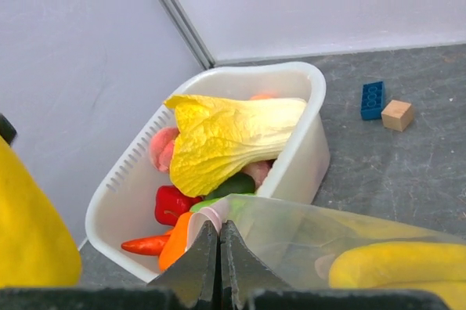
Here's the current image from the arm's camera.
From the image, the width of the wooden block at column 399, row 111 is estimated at 4.6 centimeters.
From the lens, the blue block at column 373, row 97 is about 52.8 centimeters away.
